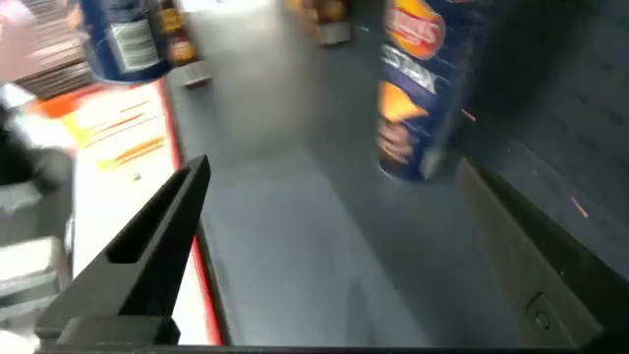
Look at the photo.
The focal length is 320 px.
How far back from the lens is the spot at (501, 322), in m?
approximately 0.259 metres
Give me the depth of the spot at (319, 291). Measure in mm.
approximately 283 millimetres
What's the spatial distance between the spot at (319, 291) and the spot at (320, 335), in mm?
approximately 36 millimetres
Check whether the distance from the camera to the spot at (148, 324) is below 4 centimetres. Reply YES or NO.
NO
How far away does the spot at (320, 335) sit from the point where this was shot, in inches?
approximately 10.3 inches
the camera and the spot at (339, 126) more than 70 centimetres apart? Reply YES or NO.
NO
